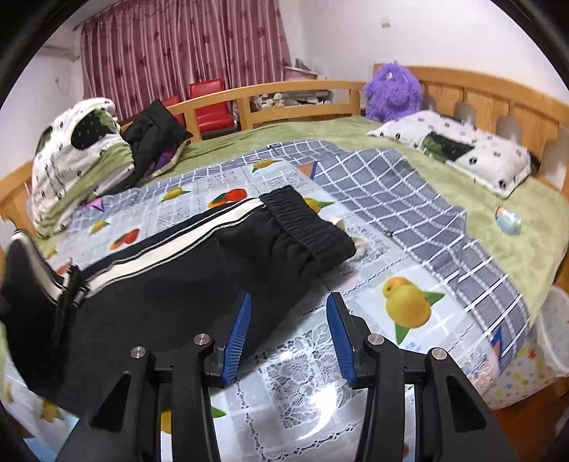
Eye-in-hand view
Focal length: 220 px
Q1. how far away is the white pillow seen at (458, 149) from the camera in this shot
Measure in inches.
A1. Approximately 19.1 inches

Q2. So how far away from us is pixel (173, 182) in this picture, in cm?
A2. Approximately 57.5 centimetres

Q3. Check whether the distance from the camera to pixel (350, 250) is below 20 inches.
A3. Yes

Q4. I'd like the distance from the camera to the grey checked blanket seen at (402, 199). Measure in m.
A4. Approximately 0.362 metres

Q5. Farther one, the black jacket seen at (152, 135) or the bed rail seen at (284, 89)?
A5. The bed rail

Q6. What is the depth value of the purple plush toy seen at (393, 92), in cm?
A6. Approximately 81.1 centimetres

